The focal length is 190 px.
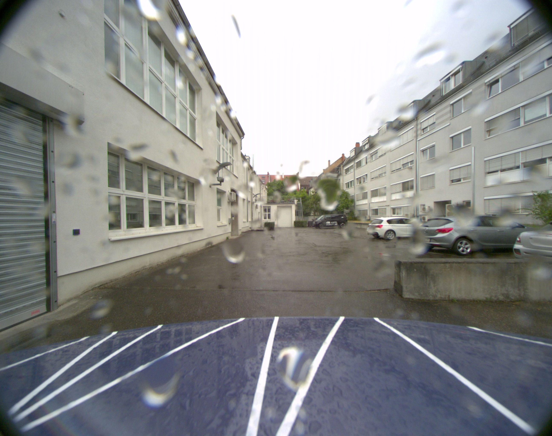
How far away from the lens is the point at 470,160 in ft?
54.1

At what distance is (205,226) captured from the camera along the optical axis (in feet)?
30.3

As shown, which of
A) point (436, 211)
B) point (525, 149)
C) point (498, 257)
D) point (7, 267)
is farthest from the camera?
point (436, 211)

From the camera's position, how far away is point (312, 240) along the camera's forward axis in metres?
13.6

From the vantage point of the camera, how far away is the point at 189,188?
895 cm

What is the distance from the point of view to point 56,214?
3.32 m

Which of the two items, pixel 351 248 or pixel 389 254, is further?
pixel 389 254

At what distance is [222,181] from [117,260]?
6013mm

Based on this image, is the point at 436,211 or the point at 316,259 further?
the point at 436,211

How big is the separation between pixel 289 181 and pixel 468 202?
50.9 m

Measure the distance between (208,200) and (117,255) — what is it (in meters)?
5.41

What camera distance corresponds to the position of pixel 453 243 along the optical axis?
23.0 ft

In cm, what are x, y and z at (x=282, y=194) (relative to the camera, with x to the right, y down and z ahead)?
(162, -822, 6096)

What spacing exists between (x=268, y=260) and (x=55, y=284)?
5299mm

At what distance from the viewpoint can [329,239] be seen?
13.5 metres

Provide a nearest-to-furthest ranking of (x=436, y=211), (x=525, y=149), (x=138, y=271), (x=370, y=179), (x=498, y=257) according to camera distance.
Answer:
(x=138, y=271) → (x=498, y=257) → (x=525, y=149) → (x=436, y=211) → (x=370, y=179)

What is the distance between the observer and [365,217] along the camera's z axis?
3425 centimetres

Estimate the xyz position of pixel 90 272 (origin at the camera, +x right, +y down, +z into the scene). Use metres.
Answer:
(-3.72, 1.03, 3.86)

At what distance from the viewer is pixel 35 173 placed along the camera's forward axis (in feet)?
9.95

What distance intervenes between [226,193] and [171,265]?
6.78 meters

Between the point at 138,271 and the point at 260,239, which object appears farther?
the point at 260,239

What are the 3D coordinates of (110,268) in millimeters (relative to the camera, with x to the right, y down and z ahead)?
(-3706, 1071, 4302)

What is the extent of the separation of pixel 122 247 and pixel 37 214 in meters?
1.73
